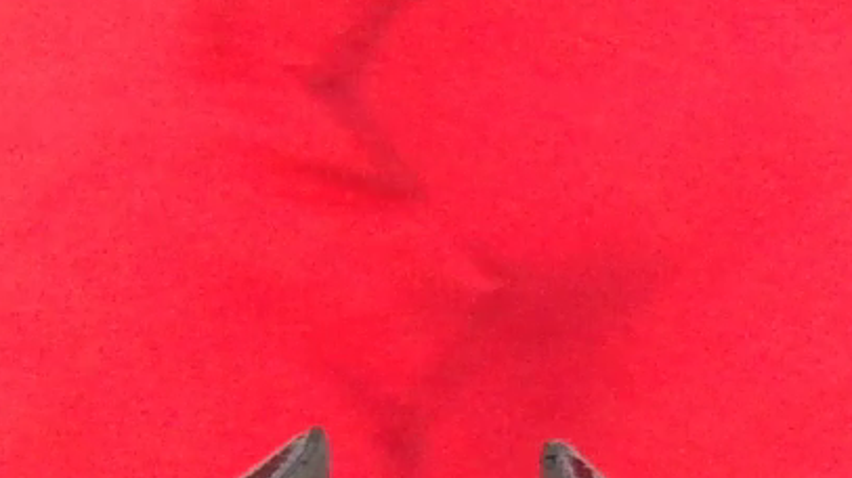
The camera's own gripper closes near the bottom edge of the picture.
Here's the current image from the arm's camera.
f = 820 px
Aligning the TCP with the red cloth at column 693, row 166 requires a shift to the right.
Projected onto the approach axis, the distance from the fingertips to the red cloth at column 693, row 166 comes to 7.5 inches.
